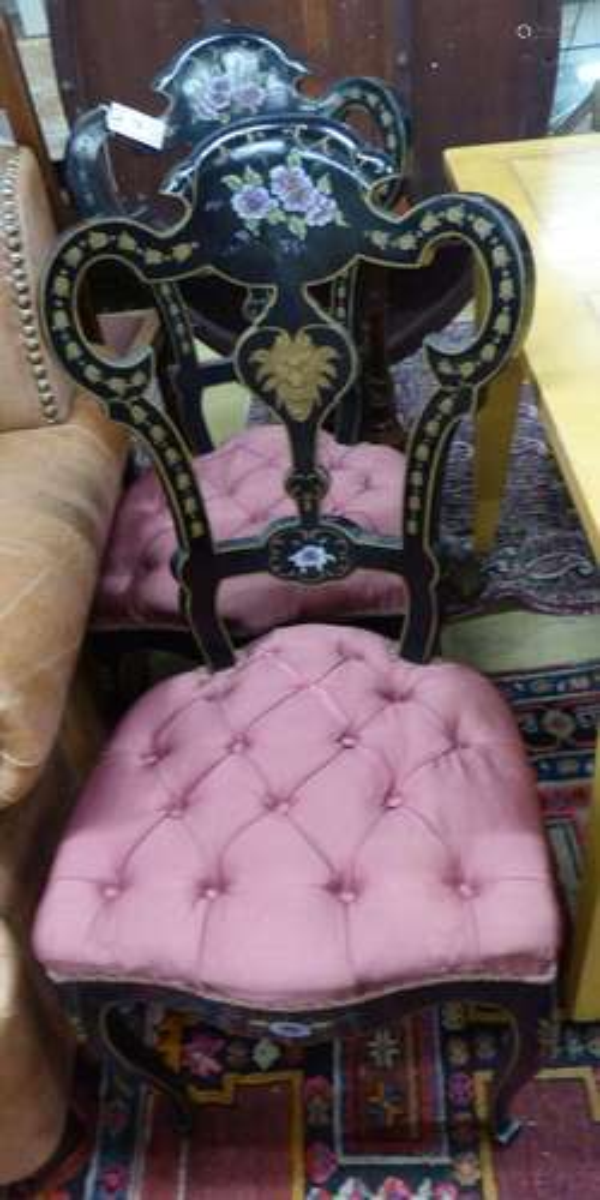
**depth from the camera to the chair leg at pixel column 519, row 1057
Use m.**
1.26 metres

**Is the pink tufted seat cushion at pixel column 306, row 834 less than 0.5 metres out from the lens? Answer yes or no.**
no

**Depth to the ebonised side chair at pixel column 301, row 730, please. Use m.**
1.31 metres

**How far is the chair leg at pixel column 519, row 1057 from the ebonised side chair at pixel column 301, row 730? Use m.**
0.34 metres

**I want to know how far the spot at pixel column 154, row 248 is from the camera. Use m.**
1.14 metres

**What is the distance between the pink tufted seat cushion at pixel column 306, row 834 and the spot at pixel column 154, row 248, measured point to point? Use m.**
0.50 metres

